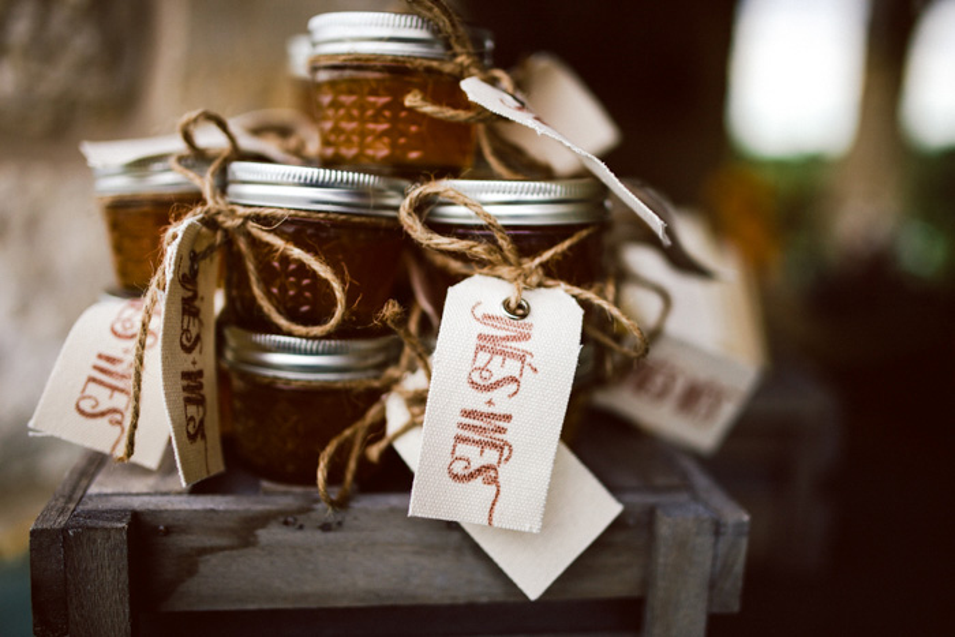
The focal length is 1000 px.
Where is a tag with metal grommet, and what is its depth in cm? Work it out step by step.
Position in the image: (495, 404)
Opposite edges: (471, 521), (523, 292)
Span in pixels = √((523 − 471)² + (521 − 292)²) = 235 px
Physical span ≈ 7.8 cm
Depth = focal length × physical span ÷ span in pixels = 1000 × 7.8 ÷ 235 = 33.2 cm
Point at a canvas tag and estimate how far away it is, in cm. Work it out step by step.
Position in the image: (193, 353)
Opposite edges: (190, 220), (193, 482)
Span in pixels = √((193 − 190)² + (482 − 220)²) = 262 px
Physical span ≈ 9.2 cm
Depth = focal length × physical span ÷ span in pixels = 1000 × 9.2 ÷ 262 = 35.1 cm
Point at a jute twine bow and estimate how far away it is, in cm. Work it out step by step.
Position in the image: (239, 236)
Opposite edges: (127, 460), (228, 124)
Span in pixels = √((228 − 127)² + (460 − 124)²) = 351 px
Physical span ≈ 12.3 cm
Depth = focal length × physical span ÷ span in pixels = 1000 × 12.3 ÷ 351 = 35.0 cm
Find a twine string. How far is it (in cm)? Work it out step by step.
Position in the image: (502, 255)
Opposite edges: (401, 203), (647, 343)
Span in pixels = √((647 − 401)² + (343 − 203)²) = 283 px
Physical span ≈ 9.8 cm
Depth = focal length × physical span ÷ span in pixels = 1000 × 9.8 ÷ 283 = 34.6 cm
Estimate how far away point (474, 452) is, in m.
0.335
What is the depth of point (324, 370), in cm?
36.5
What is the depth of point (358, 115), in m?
0.380
